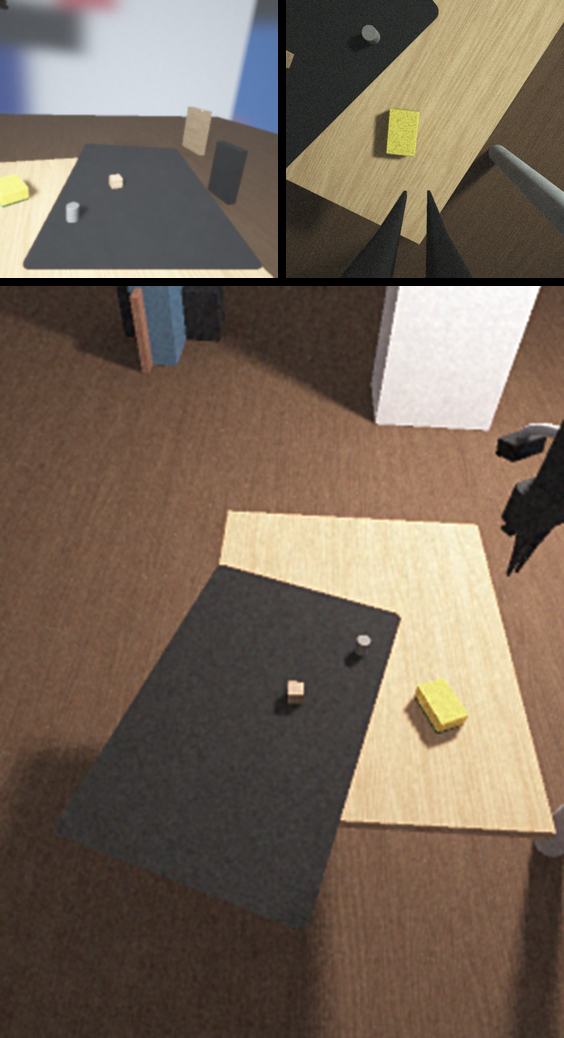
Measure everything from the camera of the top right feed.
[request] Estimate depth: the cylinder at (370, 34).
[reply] 16.0 inches
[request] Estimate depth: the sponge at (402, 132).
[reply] 17.5 inches
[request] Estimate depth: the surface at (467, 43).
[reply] 17.4 inches
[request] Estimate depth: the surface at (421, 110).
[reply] 18.6 inches
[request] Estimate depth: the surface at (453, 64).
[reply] 17.8 inches
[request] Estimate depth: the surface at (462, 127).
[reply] 18.9 inches
